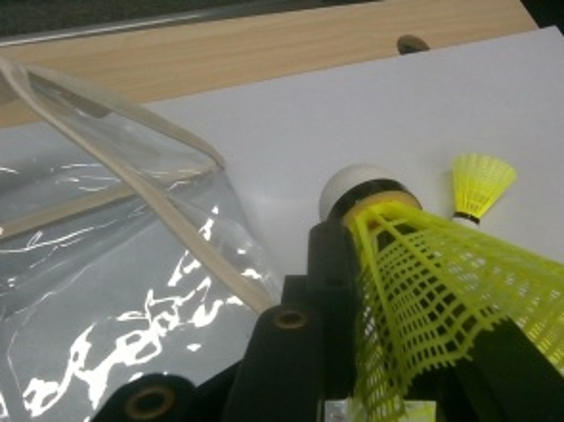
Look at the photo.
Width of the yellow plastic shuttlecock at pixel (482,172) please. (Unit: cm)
5.2 cm

